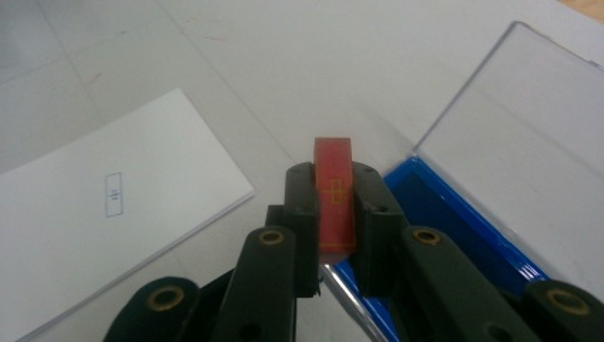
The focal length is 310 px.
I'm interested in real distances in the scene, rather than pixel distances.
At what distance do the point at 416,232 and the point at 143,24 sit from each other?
305 millimetres

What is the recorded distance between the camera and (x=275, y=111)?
227 millimetres

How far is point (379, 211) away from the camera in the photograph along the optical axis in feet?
0.254

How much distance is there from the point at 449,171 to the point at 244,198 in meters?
0.133

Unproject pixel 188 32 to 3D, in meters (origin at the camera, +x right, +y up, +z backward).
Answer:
(-0.100, 0.123, -0.273)

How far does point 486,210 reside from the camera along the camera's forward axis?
0.617 ft

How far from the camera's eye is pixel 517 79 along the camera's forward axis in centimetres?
24.2

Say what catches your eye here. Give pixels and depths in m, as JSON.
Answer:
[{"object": "small red block", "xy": [335, 195], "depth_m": 0.091}, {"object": "open blue case", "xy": [456, 220], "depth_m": 0.170}]

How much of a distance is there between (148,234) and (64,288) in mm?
49

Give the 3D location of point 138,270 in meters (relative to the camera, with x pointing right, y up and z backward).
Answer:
(-0.091, -0.056, -0.172)

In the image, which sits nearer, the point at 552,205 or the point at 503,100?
the point at 552,205

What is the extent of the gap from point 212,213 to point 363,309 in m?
0.100

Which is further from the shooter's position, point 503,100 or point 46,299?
point 503,100

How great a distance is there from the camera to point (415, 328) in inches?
2.49

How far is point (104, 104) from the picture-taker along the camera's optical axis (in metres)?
0.233

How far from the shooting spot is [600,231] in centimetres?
18.1

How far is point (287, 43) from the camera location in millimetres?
264

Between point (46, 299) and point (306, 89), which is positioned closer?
point (46, 299)
